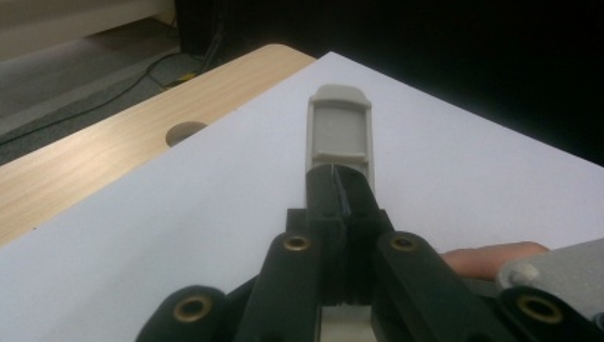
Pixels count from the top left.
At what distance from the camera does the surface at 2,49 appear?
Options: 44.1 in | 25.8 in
44.1 in

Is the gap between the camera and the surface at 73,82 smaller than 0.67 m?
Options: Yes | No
No

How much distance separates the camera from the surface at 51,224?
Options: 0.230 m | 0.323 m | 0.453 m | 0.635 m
0.230 m

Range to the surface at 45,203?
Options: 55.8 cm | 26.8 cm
26.8 cm

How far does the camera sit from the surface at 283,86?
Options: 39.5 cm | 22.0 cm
39.5 cm

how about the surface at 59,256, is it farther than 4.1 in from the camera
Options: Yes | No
Yes

